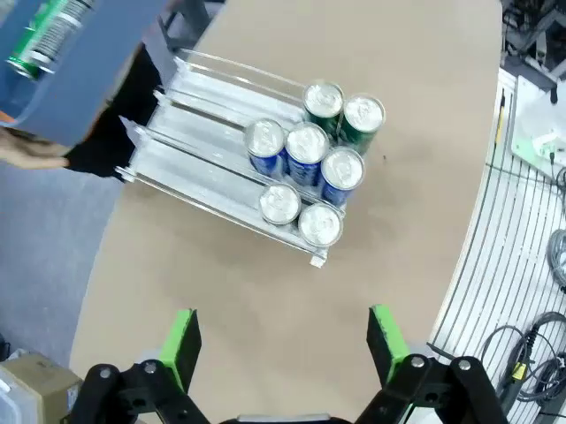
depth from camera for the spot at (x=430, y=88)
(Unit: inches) 20.7 inches
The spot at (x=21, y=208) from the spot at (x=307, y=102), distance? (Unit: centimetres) 198.8 centimetres
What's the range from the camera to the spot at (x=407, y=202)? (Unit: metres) 0.505 metres
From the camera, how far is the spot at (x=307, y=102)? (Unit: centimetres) 38.4 centimetres
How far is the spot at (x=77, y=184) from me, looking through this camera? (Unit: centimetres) 147.7 centimetres
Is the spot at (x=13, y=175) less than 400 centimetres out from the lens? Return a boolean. true
